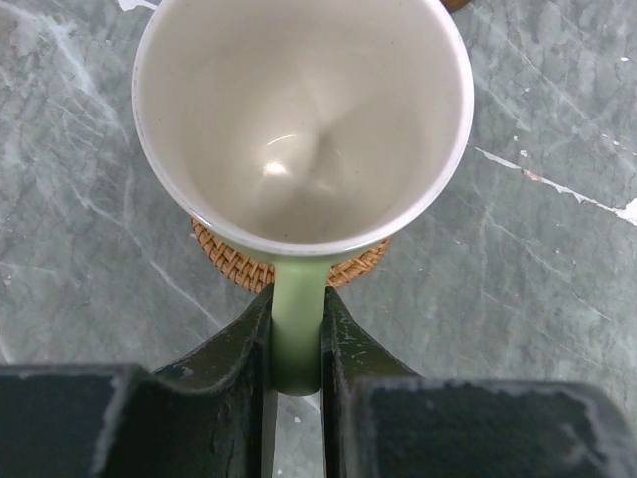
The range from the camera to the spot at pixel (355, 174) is 16 cm.
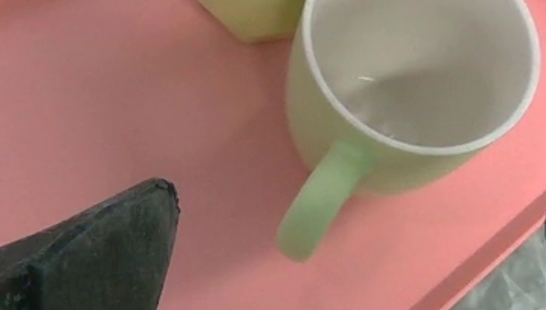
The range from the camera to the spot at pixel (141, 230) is 14 cm.
